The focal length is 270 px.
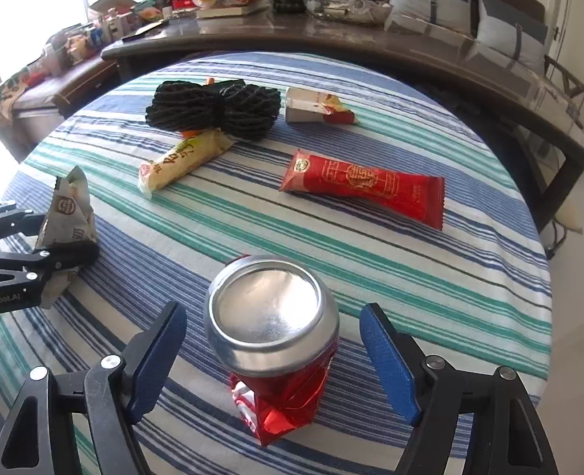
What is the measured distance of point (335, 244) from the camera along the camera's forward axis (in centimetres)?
18.8

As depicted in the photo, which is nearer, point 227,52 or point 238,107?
point 238,107

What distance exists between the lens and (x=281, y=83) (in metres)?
0.334

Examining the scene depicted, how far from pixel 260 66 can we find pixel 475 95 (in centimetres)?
37.7

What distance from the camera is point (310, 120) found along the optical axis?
271mm

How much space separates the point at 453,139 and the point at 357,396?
301 millimetres

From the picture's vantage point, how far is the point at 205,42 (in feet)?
1.448

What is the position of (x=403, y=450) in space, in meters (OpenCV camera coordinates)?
(0.065, 0.118, 0.110)

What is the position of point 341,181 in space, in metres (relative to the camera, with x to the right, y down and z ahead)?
(0.035, -0.039, 0.189)

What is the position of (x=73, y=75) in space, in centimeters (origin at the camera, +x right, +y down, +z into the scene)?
(-74.0, -56.3, 59.4)

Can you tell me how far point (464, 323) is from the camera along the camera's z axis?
15.5 cm

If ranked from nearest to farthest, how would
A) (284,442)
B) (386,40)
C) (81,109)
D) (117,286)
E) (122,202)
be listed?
(284,442) < (117,286) < (122,202) < (81,109) < (386,40)

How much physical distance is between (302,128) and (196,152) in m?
0.114

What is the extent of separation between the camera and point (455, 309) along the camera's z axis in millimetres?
161

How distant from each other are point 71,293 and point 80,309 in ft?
0.058

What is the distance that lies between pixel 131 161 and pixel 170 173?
75 mm

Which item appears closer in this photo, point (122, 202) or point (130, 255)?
point (130, 255)

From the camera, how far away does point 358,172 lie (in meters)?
0.187

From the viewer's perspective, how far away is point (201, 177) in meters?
0.222

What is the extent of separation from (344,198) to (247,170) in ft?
0.278

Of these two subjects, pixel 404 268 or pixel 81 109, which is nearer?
pixel 404 268

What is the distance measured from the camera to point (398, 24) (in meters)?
0.567

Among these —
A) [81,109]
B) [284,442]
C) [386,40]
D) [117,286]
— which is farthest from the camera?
[386,40]
